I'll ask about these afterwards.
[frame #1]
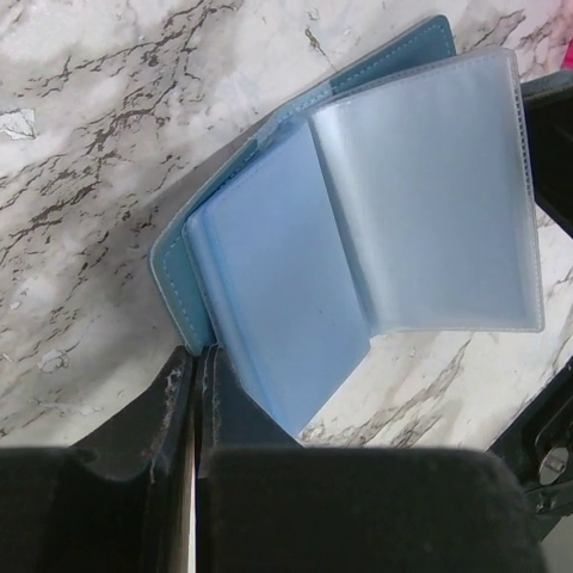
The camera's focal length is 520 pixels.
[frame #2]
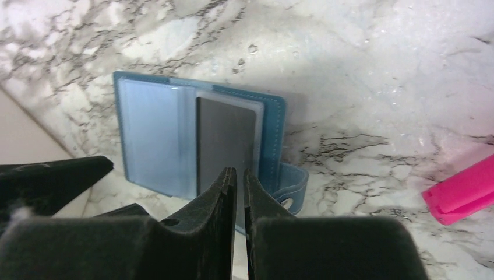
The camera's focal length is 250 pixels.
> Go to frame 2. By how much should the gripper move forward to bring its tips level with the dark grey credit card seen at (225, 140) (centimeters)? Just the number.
3.0
